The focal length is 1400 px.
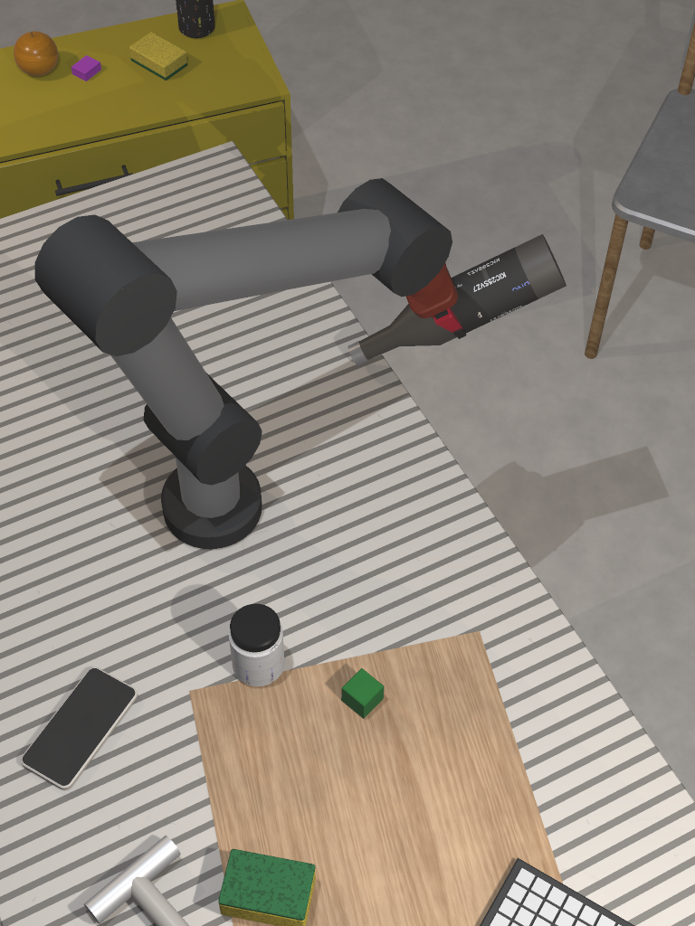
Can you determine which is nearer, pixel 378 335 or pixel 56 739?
pixel 56 739

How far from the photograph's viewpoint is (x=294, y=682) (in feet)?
5.43

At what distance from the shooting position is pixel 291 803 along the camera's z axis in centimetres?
156.6

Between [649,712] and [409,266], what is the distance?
1.33 meters

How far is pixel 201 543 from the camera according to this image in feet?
5.74

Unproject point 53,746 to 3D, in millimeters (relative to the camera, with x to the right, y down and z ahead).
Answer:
(-334, 323, 1595)

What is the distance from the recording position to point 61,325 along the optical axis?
1982 mm

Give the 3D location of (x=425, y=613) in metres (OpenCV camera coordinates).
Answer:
(0.096, 0.184, 1.711)

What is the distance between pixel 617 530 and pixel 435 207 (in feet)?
3.28

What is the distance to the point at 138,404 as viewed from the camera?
6.228 feet

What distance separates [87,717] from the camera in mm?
1617

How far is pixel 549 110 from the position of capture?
363.2cm

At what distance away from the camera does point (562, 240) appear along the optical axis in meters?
3.35

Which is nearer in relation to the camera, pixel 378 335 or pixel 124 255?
pixel 124 255

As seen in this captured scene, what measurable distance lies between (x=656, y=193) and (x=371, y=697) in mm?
1548

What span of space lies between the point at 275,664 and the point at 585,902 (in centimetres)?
43.0

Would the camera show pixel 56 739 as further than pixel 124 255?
Yes
